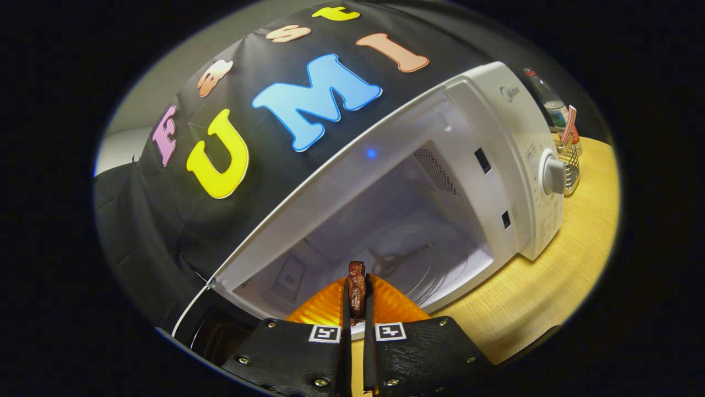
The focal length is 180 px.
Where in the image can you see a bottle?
(545, 96)

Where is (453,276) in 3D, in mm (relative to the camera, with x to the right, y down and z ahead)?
(110, 93, 172)

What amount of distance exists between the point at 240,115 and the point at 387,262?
2.155 ft

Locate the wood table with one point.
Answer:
(551, 275)

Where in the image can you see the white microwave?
[495,143]

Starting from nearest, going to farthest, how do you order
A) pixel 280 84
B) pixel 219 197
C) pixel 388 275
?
1. pixel 388 275
2. pixel 280 84
3. pixel 219 197

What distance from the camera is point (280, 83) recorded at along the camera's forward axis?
41.5cm

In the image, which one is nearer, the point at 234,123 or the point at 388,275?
the point at 388,275

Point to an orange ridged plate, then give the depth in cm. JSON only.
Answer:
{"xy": [325, 309], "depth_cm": 8.8}

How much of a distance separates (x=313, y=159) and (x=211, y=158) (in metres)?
0.400

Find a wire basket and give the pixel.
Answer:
[570, 165]

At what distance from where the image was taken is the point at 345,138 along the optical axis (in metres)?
0.483

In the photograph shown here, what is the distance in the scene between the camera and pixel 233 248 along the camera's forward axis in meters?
0.534

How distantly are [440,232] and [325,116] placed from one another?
46.1 cm

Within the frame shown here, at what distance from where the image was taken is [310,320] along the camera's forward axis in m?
0.075

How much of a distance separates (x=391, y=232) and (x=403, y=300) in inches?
8.97

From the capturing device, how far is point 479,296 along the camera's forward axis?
149 mm

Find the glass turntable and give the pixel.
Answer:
[407,264]

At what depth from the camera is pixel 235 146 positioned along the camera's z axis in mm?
469

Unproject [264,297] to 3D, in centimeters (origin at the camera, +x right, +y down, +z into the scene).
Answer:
(-11.1, 12.5, 16.7)

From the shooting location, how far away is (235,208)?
0.514 m

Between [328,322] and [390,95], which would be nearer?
[328,322]

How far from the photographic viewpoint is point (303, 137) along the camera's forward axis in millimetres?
477
